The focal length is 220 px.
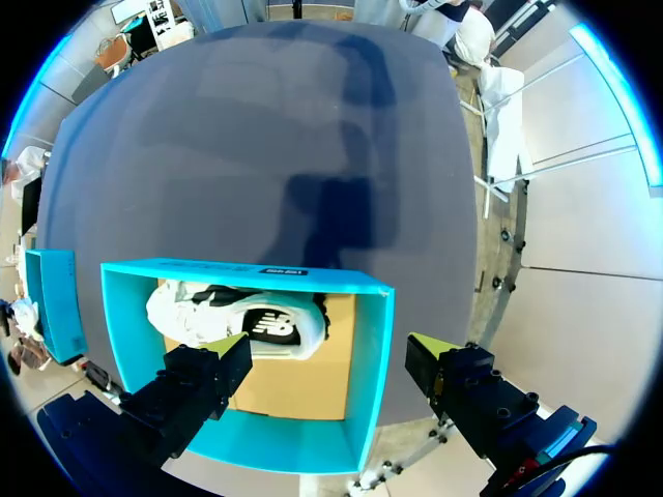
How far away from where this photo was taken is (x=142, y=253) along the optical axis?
0.308 meters

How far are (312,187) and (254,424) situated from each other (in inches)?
16.97

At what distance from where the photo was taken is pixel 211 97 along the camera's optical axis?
1.021ft

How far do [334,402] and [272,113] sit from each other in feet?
1.742

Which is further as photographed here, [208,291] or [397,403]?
[397,403]

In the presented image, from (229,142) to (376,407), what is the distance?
1.471 ft

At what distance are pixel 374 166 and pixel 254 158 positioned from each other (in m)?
0.199

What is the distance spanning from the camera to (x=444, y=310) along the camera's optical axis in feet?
1.153

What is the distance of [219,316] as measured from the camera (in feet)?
0.743

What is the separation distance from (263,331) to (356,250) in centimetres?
18.4

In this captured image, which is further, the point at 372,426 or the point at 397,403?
the point at 397,403

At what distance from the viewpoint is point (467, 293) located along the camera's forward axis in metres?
0.355

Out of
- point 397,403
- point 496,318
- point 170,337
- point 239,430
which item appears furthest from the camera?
point 496,318

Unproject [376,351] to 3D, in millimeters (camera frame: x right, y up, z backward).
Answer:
(50, -105, -215)

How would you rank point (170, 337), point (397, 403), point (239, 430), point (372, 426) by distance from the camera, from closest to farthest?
point (372, 426), point (170, 337), point (239, 430), point (397, 403)

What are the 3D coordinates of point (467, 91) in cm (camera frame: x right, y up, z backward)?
(110.7, 130.1, -113.0)

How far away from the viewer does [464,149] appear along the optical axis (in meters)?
0.351

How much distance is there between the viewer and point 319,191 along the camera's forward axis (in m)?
0.331

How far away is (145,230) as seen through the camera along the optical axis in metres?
0.308

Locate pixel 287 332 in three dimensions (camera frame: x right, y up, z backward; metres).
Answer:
(-0.056, -0.106, -0.275)

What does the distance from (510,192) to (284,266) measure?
5.330 ft

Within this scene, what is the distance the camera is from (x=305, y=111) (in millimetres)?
327
